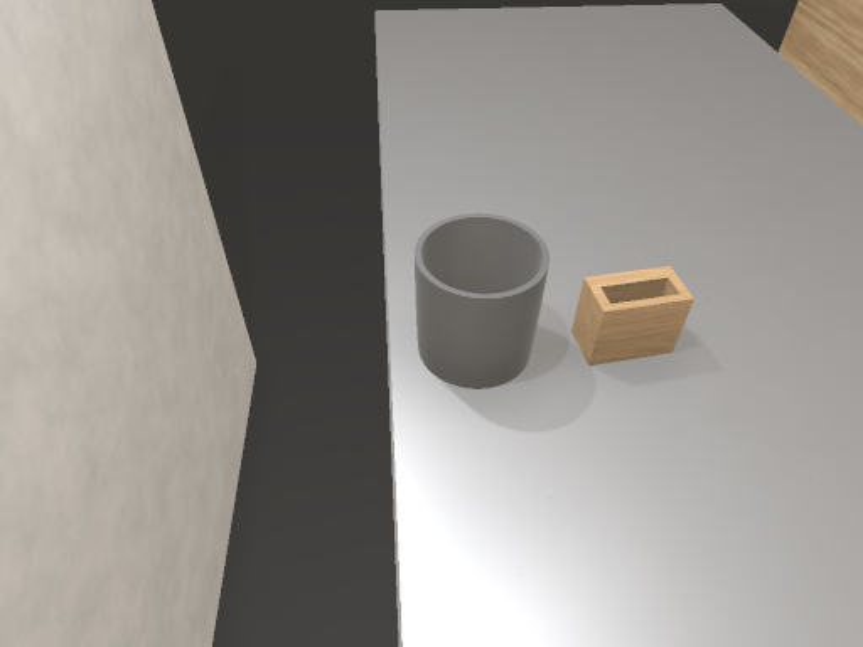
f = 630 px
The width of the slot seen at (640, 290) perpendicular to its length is 1.8 cm.
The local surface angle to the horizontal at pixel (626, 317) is 89 deg.
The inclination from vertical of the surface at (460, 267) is 1 deg.
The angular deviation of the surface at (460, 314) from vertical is 0 deg.
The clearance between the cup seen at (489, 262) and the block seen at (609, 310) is 3.3 cm.
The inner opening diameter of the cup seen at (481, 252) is 7.9 cm.
